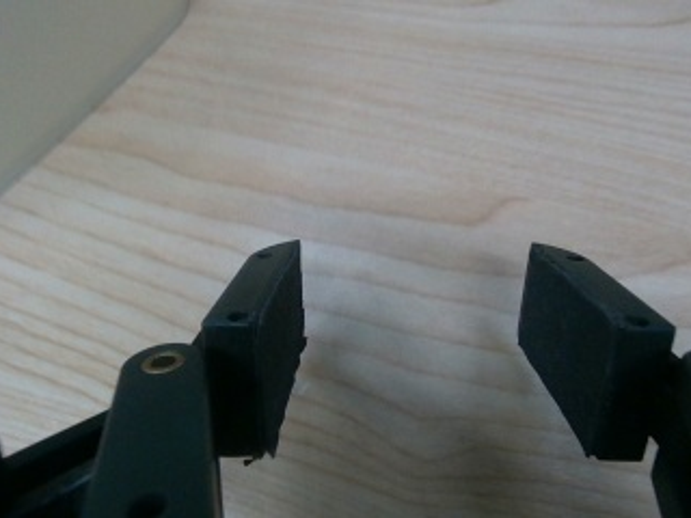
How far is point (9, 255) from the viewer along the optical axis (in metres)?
0.14

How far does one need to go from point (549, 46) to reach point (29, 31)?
167 mm

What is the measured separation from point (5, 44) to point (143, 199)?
60 mm

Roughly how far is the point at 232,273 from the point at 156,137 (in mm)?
59

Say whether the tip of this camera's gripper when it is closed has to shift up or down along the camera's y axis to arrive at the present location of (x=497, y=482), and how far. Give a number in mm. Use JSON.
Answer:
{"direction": "down", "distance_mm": 41}

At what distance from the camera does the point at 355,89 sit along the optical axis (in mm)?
158

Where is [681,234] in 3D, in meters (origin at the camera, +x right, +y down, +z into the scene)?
(0.091, -0.007, 0.123)

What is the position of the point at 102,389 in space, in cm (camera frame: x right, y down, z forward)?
(-5.9, 3.2, 11.6)

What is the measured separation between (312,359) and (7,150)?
0.12m

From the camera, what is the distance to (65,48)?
154 mm

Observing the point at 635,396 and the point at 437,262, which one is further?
the point at 437,262

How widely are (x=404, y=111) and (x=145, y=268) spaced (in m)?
0.09

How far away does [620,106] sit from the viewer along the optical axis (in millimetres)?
145

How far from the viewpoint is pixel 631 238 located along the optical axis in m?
0.12

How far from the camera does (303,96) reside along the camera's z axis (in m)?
0.16

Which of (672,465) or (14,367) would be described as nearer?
(672,465)

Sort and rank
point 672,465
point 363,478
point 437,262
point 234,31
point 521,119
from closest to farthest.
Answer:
point 672,465
point 363,478
point 437,262
point 521,119
point 234,31

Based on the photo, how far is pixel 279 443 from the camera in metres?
0.11

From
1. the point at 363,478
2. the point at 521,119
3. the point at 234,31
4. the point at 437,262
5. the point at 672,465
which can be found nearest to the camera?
the point at 672,465

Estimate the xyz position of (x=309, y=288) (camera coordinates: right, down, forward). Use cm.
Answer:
(-0.9, 0.8, 12.4)

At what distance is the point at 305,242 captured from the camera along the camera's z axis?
0.13 m

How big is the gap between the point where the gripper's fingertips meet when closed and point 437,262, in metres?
0.02

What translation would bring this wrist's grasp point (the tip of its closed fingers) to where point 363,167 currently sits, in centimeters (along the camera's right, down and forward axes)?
(-0.8, -3.4, 3.0)

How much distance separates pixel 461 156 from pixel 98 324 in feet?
0.37

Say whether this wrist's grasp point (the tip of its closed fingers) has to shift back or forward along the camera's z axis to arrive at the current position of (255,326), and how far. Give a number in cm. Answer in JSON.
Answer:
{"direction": "back", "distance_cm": 4.3}

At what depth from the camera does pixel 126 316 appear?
4.91 inches

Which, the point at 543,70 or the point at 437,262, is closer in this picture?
the point at 437,262
